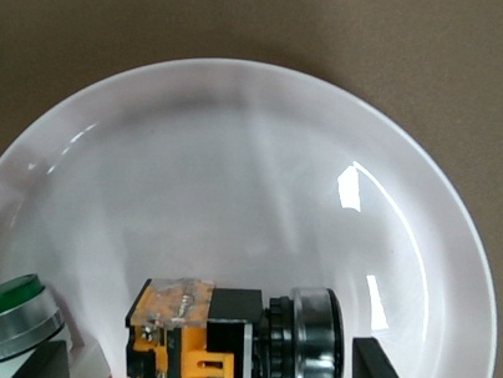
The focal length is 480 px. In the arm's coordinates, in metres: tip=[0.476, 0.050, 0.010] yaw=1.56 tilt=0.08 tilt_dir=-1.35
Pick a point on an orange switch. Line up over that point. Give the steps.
Orange switch: at (202, 357)
Spot straight below the gripper: (210, 347)
Gap right in the image: about 0.000 m
Gap up in the image: about 0.007 m (measured parallel to the ground, though from here the point appears below the landing spot)
Image right, in the arm's axes = (cos(yaw), sin(yaw)) = (cos(1.56), sin(1.56)) = (0.011, 1.000)
Image up, in the arm's axes = (-sin(yaw), cos(yaw)) = (-1.000, 0.011)
Move = gap right * image right + gap up * image up = 0.000 * (0.011, 1.000) + 0.007 * (-1.000, 0.011) = (-0.007, 0.000) m
Target = tip + move = (0.476, 0.050) + (-0.007, 0.000) = (0.469, 0.050) m
Length of the move = sqrt((-0.007)^2 + 0.000^2) = 0.007 m
Already lined up (within 0.02 m)? 0.007 < 0.02, so yes
